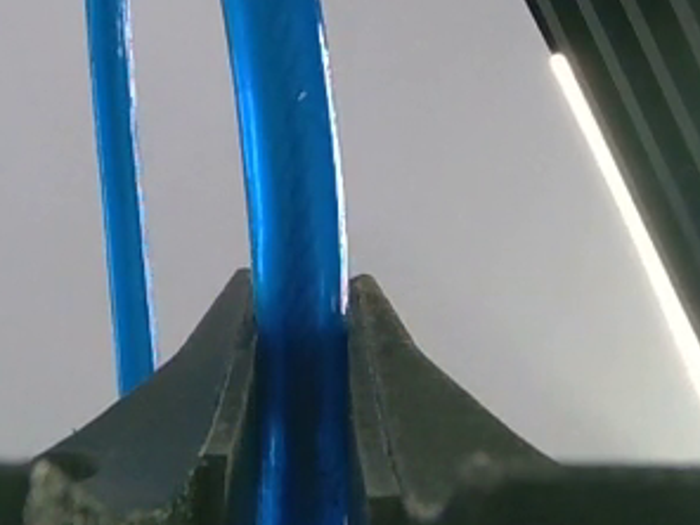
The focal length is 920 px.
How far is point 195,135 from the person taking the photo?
80.8 centimetres

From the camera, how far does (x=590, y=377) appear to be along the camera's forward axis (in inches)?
36.91

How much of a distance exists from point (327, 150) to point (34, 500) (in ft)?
0.254

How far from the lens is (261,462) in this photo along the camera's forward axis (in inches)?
4.70

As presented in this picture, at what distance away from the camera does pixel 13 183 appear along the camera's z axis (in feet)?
2.445

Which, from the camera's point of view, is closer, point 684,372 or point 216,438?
point 216,438

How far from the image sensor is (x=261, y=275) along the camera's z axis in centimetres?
11.4

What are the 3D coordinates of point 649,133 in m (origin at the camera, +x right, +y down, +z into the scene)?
(0.834, -0.361, 2.559)

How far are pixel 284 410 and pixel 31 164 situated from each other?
69.2 centimetres

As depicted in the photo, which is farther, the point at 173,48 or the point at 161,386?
the point at 173,48

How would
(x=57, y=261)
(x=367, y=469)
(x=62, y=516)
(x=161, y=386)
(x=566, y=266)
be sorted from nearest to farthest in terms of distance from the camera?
1. (x=62, y=516)
2. (x=367, y=469)
3. (x=161, y=386)
4. (x=57, y=261)
5. (x=566, y=266)

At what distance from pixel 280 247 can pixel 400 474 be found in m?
0.044

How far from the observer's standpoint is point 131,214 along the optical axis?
22.2 centimetres

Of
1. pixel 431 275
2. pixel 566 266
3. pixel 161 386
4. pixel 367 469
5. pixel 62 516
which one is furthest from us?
pixel 566 266

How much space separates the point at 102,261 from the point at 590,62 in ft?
7.226

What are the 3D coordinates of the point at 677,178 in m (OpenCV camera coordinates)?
(0.918, -0.238, 2.585)

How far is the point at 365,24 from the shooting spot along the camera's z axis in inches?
33.71

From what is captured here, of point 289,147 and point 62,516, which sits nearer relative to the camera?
point 62,516

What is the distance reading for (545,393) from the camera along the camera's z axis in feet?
3.008

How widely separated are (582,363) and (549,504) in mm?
932

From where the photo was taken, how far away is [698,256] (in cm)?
266.0

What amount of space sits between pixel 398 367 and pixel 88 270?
699mm

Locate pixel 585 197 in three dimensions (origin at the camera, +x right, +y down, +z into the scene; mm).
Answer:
(240, -68, 944)
